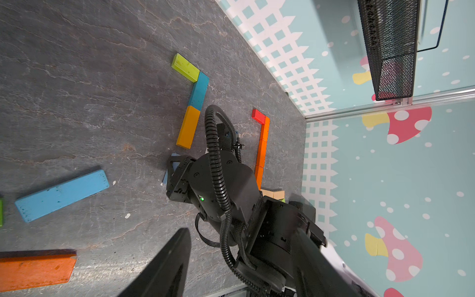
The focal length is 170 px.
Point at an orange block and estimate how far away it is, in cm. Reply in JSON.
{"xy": [263, 143], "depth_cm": 59.4}
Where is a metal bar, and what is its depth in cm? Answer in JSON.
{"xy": [381, 107], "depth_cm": 78.7}
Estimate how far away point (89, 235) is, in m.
0.25
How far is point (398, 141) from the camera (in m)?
0.71
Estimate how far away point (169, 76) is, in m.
0.36
